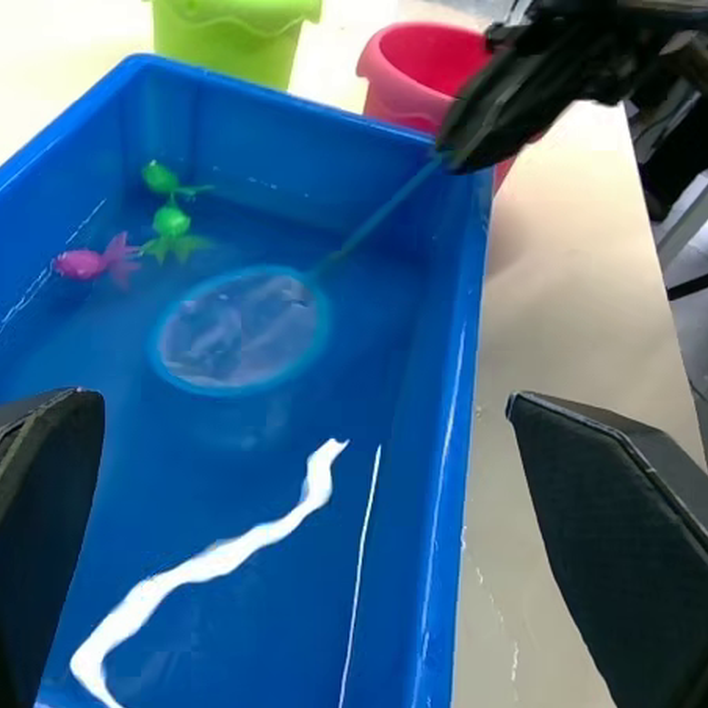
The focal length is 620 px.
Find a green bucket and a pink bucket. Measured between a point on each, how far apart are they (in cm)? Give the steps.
Green bucket: at (237, 38), depth ≈ 36.5 cm
Pink bucket: at (404, 55), depth ≈ 36.6 cm
Offset across the image ≈ 10.0 cm
Depth offset = 36.6 − 36.5 = 0.1 cm
Distance = √(offset across the image² + depth offset²) = √(10.0² + 0.1²) = 10.0 cm
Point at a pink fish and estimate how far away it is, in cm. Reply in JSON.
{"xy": [80, 265], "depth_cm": 27.1}
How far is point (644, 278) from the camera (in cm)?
40.4
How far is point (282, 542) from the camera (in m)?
0.214
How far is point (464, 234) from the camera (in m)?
0.241
